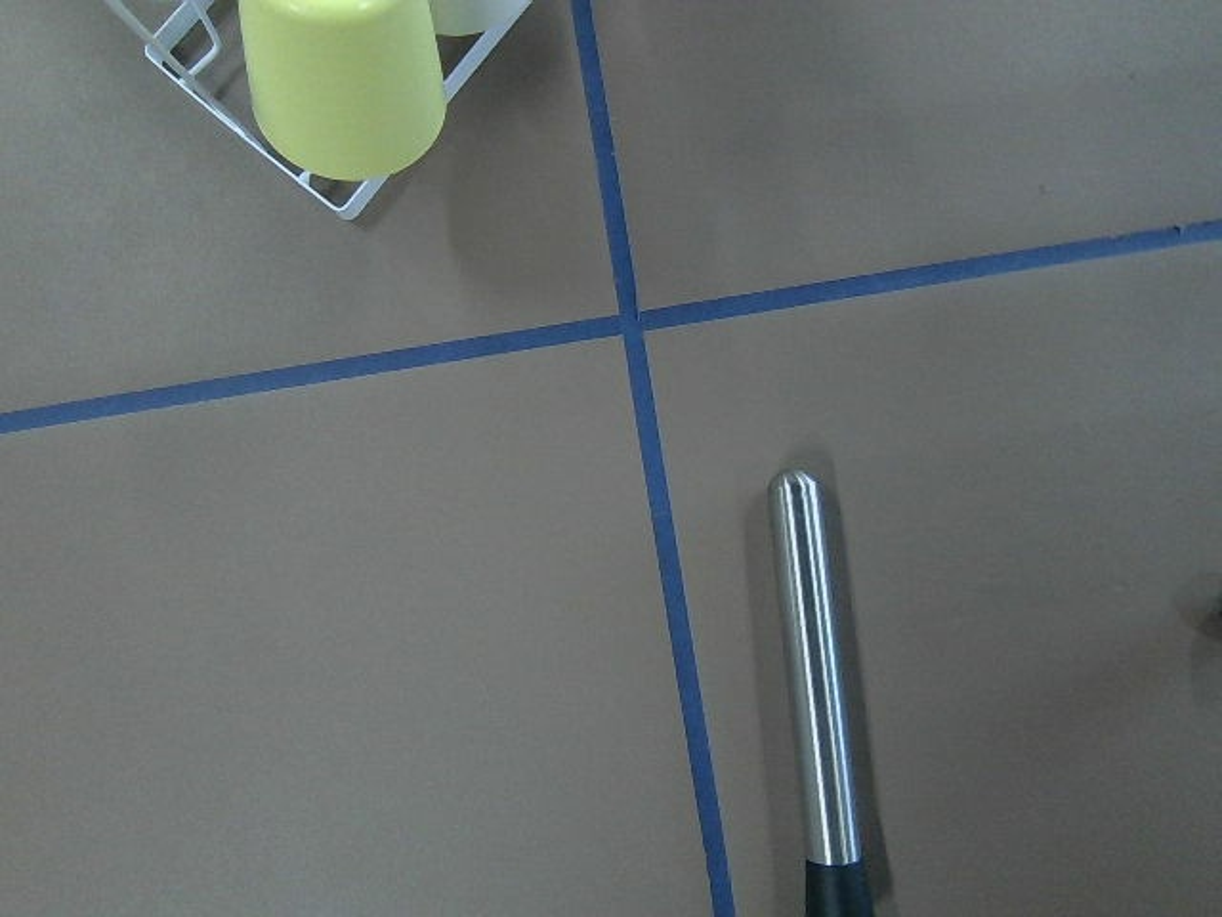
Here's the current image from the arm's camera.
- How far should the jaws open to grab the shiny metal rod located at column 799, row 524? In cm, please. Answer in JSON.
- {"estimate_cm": 2.1}
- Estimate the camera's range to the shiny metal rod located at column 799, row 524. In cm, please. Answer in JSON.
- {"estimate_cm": 40.1}
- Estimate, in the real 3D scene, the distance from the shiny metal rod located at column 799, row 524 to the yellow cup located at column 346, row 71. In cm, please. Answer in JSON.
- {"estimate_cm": 25.7}
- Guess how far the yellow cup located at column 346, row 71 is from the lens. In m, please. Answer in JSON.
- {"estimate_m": 0.300}
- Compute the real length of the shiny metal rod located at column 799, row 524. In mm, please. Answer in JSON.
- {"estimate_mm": 173}
